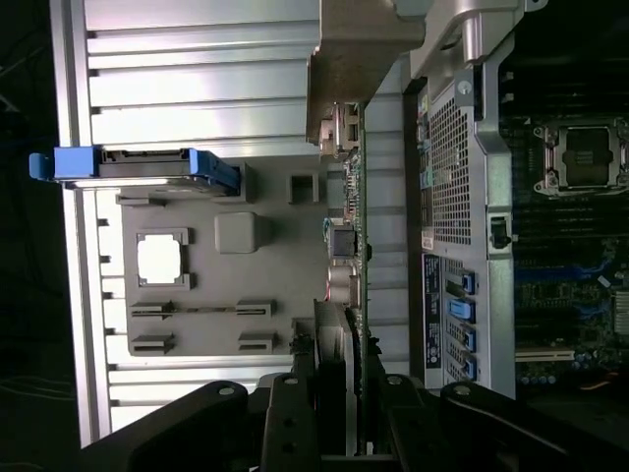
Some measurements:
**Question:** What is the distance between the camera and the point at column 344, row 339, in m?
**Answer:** 0.125 m or so.

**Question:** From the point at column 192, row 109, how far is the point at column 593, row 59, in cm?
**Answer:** Roughly 40.6 cm in a straight line.

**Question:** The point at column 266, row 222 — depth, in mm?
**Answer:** Estimated at 390 mm.

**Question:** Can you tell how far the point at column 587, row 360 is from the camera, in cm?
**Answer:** I'd estimate 39.2 cm.

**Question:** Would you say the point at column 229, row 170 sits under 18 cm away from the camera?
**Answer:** No.

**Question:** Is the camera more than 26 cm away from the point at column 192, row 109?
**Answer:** Yes.

